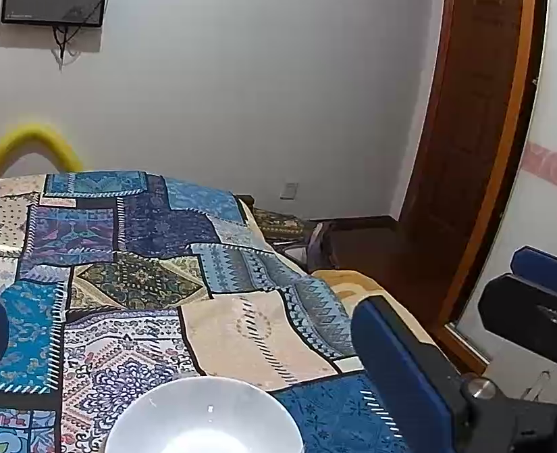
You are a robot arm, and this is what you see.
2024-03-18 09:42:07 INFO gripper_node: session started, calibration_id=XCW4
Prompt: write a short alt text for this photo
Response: a white bowl sits on a bed with a patchwork cover, in a room with pale walls and a brown door.

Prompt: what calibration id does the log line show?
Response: the calibration id in the log line is XCW4.

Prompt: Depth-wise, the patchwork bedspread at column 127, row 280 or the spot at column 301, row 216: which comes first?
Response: the patchwork bedspread at column 127, row 280

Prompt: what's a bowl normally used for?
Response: holding or serving food

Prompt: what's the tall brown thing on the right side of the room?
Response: a door

